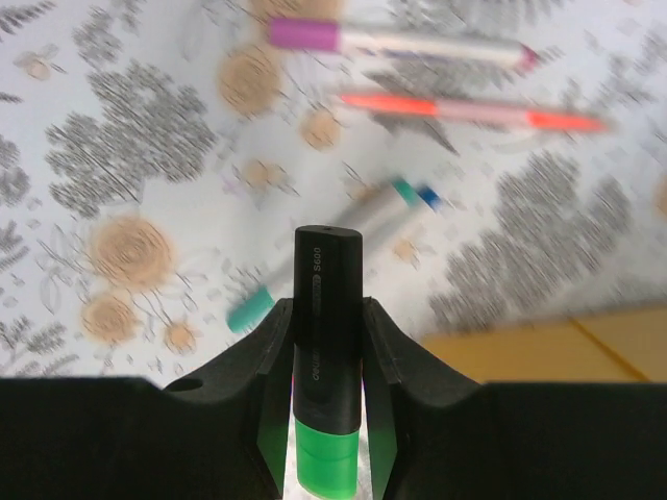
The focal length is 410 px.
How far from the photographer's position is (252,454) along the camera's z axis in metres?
0.063

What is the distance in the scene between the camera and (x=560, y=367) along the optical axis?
0.219 m

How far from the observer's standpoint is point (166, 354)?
0.234 meters

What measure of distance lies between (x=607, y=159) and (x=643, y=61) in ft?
0.161

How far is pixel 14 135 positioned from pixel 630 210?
0.323 m

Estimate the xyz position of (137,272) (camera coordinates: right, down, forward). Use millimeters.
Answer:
(-103, 9, 214)

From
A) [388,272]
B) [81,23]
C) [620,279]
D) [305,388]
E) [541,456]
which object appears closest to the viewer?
[541,456]

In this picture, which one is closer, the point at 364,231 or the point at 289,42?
the point at 289,42

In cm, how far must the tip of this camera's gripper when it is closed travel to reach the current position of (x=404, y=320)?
10.8

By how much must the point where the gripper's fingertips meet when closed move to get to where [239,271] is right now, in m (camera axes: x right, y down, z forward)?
(-0.050, -0.010, 0.071)

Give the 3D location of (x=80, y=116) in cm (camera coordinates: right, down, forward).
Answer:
(-11.5, -6.3, 18.3)

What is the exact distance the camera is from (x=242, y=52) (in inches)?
7.18

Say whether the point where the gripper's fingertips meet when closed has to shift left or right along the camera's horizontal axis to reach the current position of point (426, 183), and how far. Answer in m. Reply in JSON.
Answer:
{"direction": "right", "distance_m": 0.050}

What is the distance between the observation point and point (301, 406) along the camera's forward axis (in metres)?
0.139

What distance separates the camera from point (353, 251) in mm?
128

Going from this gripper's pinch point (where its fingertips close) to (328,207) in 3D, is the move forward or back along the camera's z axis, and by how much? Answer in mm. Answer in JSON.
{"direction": "forward", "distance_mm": 65}

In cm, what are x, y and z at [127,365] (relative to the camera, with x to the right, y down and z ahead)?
(-11.8, 6.3, 23.3)

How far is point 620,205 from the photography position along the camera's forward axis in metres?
0.234

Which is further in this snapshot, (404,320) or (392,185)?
(404,320)

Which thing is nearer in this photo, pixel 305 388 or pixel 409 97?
pixel 305 388

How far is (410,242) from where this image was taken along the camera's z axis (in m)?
0.227

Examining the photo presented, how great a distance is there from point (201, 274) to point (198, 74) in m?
0.099

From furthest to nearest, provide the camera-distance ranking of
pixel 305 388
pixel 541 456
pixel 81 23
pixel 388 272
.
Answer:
1. pixel 388 272
2. pixel 81 23
3. pixel 305 388
4. pixel 541 456

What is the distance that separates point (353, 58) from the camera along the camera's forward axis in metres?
0.188

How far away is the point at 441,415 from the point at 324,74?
178 mm

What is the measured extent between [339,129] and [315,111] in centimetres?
1.4

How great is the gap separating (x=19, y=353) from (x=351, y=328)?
20.2 cm
